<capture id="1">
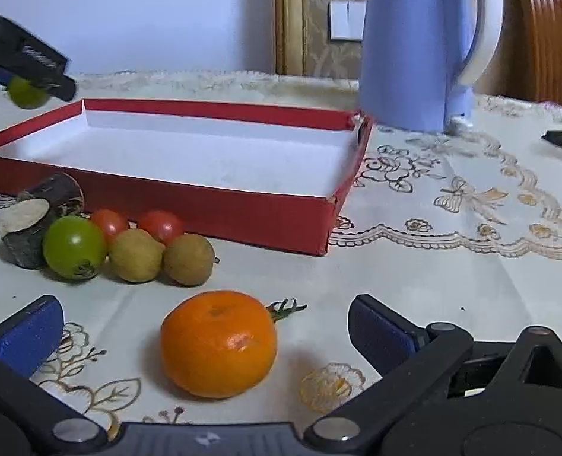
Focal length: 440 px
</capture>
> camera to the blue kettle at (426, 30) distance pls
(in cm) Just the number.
44
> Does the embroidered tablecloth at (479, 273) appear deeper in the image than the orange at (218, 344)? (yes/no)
Yes
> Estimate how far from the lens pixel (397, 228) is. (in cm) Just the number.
28
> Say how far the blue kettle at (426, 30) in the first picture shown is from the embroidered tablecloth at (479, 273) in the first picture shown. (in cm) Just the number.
31
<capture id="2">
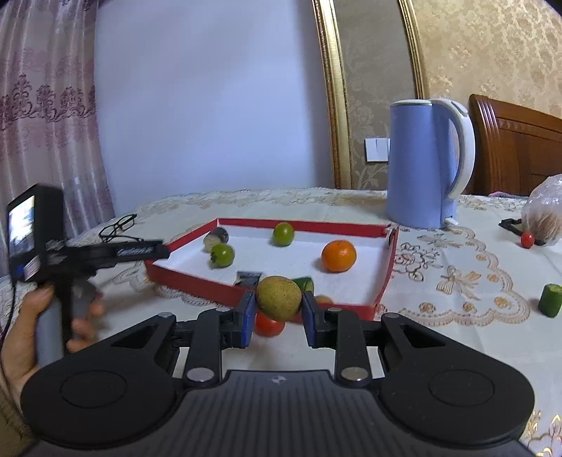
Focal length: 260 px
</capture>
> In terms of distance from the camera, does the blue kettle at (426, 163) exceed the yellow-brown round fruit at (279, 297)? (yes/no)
Yes
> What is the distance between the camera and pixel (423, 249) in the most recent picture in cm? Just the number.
35
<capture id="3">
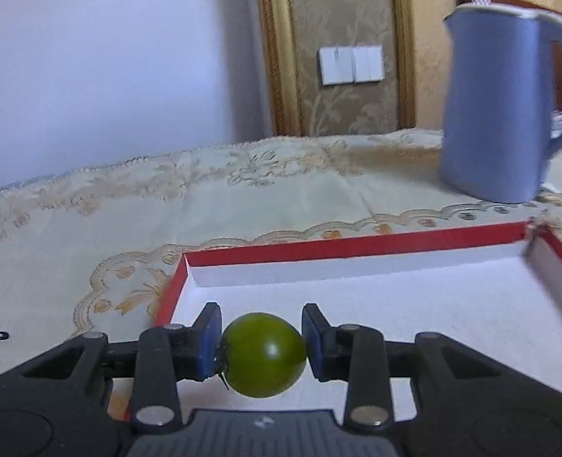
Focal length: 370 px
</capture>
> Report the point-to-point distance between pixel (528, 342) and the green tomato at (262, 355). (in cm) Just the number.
21
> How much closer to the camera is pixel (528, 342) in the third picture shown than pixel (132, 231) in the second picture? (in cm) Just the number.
39
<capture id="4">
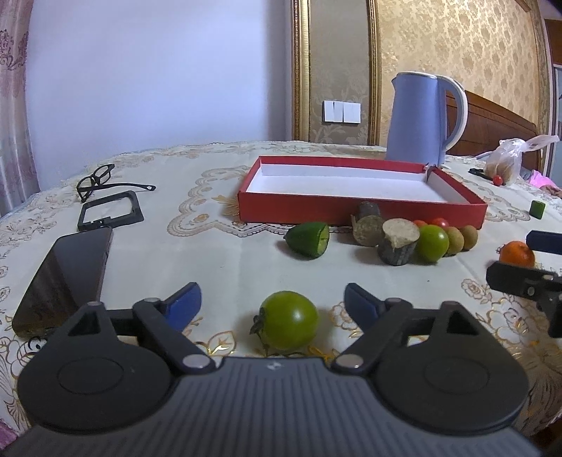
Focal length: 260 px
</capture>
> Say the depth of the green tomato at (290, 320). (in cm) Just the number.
13
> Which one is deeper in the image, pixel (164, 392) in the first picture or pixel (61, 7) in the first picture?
pixel (61, 7) in the first picture
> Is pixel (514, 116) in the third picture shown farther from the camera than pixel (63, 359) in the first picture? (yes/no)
Yes
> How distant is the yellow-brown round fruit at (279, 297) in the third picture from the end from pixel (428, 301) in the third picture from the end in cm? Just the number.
20
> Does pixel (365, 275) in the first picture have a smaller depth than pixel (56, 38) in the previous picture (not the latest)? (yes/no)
Yes
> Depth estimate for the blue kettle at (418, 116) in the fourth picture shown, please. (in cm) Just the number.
48
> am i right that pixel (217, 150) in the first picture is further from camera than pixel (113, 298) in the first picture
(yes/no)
Yes
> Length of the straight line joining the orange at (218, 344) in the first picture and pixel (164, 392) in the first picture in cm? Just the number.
4
